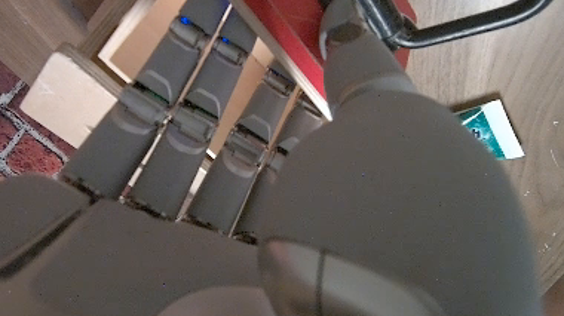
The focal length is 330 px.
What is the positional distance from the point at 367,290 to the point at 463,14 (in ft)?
0.687

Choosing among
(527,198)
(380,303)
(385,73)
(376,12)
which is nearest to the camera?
(380,303)

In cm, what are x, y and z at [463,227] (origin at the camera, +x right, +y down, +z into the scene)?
(2.4, 0.9, 4.9)

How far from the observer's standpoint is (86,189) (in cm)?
8.4

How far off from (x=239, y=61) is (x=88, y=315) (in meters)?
0.089

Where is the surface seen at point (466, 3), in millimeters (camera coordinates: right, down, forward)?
(104, -83, 200)

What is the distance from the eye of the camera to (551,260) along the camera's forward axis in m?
0.400

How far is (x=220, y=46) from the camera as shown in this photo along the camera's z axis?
0.378 ft

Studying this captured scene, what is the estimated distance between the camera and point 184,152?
10.6 centimetres

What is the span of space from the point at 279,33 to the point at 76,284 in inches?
3.58

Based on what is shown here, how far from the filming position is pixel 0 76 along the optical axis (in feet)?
1.533

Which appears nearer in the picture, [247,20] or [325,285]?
[325,285]

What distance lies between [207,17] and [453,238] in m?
0.098

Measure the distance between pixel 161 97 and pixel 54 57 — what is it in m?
0.107

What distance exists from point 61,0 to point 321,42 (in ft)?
1.061

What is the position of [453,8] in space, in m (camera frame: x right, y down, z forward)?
(0.099, -0.082, 0.204)

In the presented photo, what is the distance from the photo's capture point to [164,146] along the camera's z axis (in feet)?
0.340

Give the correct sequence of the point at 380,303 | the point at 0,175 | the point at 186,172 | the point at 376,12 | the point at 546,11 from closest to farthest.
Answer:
the point at 380,303
the point at 186,172
the point at 376,12
the point at 546,11
the point at 0,175

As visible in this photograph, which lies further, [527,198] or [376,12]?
[527,198]

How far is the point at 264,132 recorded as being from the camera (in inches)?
4.78

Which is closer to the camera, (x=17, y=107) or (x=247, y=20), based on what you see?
(x=247, y=20)

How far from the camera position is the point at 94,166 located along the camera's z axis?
87 mm

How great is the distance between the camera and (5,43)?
1.350 ft
